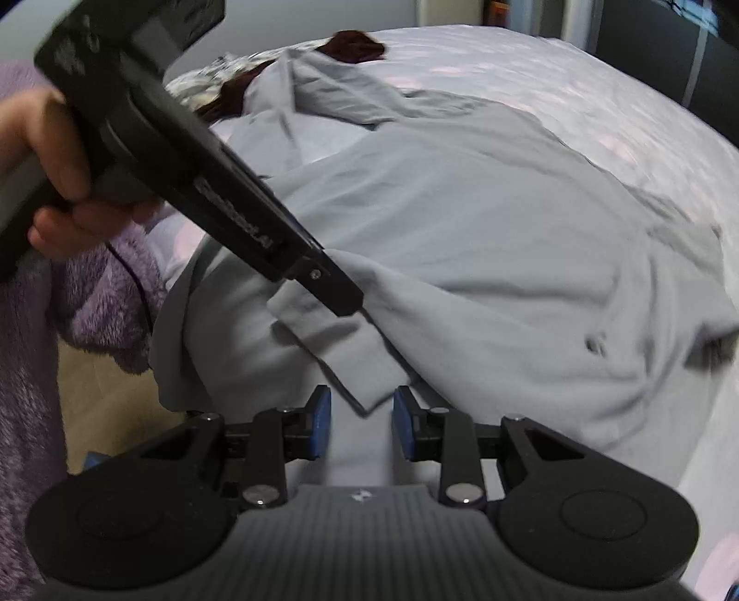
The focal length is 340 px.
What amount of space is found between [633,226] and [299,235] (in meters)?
0.335

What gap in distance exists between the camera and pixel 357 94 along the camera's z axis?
370mm

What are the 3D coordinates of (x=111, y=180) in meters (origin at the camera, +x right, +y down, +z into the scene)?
(-0.107, -0.055, 0.109)

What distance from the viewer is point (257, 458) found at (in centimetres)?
6.9

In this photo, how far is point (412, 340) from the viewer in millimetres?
192

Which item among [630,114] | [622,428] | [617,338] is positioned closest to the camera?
[622,428]

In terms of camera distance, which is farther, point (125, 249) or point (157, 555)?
point (125, 249)

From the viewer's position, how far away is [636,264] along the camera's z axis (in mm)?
239

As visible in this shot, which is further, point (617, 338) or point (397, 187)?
point (397, 187)

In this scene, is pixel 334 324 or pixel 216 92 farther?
pixel 216 92

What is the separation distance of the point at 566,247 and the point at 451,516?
266 mm

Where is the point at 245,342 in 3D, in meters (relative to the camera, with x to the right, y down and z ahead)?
(-0.077, 0.021, 0.214)

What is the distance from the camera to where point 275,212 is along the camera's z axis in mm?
127

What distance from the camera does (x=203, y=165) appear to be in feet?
0.319

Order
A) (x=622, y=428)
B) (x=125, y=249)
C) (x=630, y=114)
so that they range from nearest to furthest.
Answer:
(x=622, y=428), (x=125, y=249), (x=630, y=114)

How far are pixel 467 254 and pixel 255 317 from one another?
155 millimetres

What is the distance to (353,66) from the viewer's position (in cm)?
37.9

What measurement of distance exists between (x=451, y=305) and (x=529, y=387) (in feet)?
0.222

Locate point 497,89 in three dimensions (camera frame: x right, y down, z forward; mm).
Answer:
(230, -386, 482)

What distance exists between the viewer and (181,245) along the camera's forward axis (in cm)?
27.3

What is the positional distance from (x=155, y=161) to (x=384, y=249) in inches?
7.07

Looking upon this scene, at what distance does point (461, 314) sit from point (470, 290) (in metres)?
0.033

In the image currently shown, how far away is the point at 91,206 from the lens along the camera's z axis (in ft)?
0.382
